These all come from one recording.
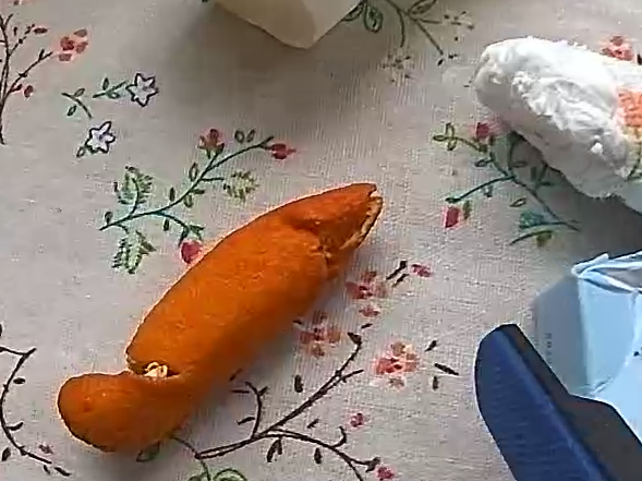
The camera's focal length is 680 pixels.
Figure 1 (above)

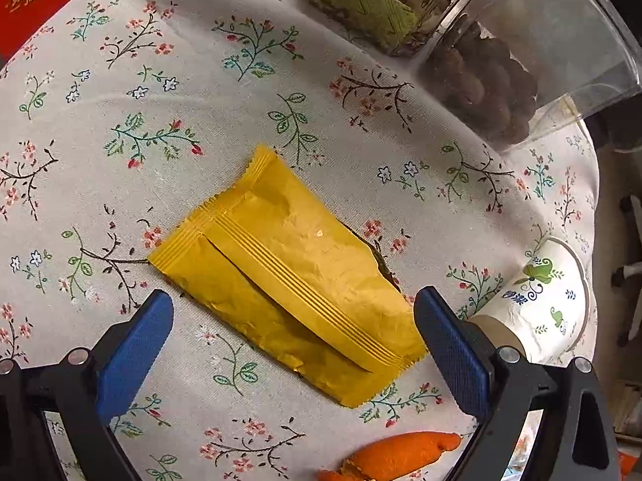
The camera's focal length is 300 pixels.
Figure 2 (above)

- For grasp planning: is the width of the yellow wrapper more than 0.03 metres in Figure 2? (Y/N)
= Y
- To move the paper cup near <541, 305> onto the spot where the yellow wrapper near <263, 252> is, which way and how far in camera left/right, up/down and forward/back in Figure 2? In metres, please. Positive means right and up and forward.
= [-0.144, 0.033, 0.011]
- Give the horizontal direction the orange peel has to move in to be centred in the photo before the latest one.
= right
